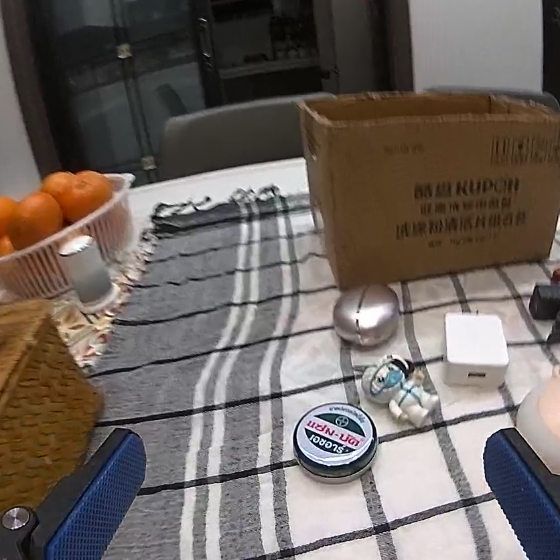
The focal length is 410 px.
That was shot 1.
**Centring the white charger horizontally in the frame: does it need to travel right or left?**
left

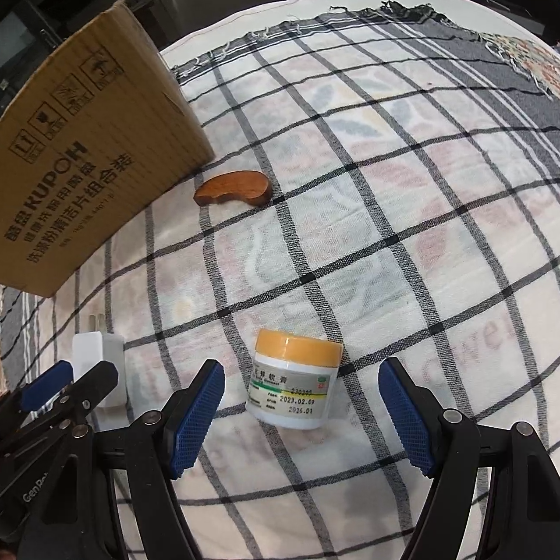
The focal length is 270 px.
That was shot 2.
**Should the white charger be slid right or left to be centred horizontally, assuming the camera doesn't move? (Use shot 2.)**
right

